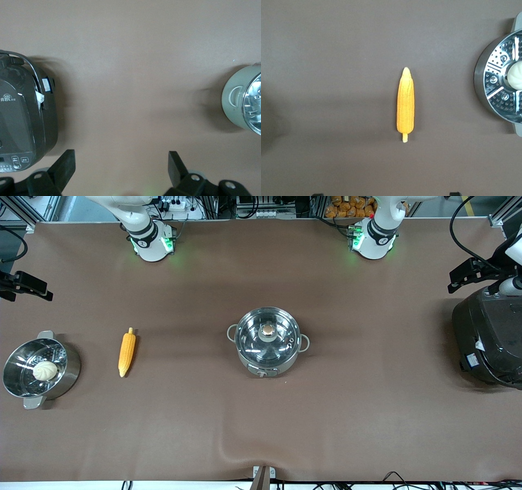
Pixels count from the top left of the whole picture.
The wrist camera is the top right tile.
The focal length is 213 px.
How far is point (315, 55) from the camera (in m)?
0.581
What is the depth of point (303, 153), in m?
0.651
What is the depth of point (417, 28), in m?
0.557
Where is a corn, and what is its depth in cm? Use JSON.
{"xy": [405, 106], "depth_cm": 56.7}
